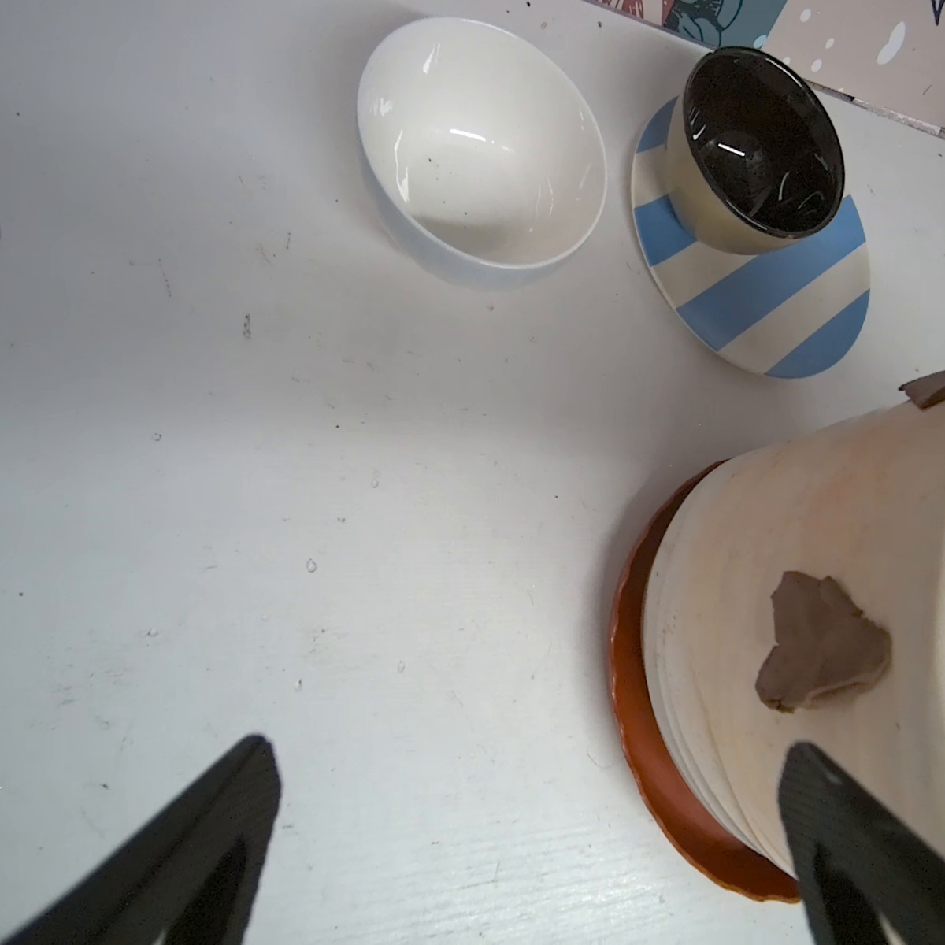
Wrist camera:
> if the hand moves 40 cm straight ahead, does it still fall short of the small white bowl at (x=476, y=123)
No.
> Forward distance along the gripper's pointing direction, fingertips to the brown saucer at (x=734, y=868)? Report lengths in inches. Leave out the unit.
3.7
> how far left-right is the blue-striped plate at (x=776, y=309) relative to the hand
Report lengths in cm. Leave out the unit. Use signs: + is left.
-16.8
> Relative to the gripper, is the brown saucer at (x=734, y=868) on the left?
No.
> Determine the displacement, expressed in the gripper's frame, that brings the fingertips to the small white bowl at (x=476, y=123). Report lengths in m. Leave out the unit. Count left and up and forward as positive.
+0.029, +0.111, +0.260
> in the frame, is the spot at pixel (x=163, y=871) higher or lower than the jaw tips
Lower.
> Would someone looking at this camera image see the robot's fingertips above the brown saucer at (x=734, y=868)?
Yes.
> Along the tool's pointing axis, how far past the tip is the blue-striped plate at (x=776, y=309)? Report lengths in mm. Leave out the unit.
308
